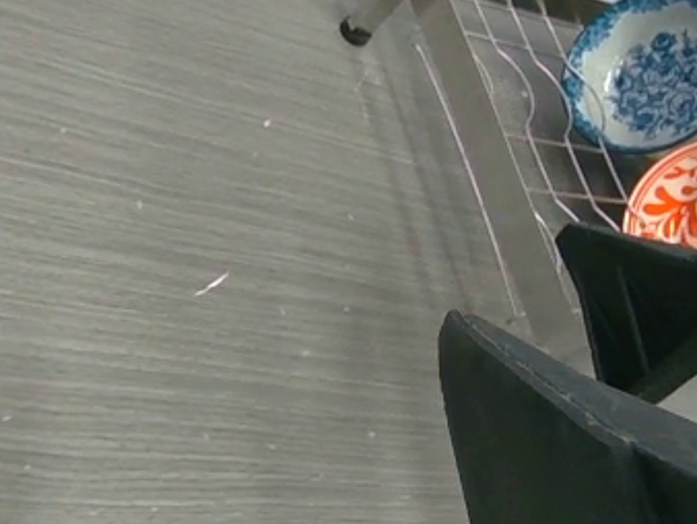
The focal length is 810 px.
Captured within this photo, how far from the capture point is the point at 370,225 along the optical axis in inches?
19.60

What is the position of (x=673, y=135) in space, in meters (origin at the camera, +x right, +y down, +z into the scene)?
(0.215, -0.086, 0.575)

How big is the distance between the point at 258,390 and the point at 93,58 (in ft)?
0.673

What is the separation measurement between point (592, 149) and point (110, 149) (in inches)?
15.67

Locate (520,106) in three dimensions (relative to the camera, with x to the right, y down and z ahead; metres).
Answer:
(0.130, -0.120, 0.641)

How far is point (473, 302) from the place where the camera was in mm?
518

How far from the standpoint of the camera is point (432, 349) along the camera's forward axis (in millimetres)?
480

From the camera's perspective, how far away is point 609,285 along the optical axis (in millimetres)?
322

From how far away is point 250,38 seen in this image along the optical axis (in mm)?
514

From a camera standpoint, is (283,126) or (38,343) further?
(283,126)

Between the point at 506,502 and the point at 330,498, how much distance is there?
0.290 m

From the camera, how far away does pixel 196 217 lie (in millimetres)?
427

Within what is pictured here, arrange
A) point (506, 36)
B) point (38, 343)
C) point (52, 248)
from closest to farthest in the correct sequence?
point (38, 343) < point (52, 248) < point (506, 36)

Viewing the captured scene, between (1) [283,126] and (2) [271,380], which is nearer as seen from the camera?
(2) [271,380]

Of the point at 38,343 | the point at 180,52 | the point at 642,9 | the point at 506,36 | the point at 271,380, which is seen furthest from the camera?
the point at 506,36

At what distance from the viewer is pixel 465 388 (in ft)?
0.458

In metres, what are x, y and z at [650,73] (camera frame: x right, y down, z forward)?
(0.210, -0.134, 0.600)

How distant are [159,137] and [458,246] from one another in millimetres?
207

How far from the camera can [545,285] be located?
1.519 ft

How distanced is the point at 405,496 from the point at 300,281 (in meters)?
0.124

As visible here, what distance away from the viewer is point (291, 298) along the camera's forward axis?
438mm

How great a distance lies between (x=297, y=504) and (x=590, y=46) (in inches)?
15.98

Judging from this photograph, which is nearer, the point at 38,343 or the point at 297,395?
the point at 38,343
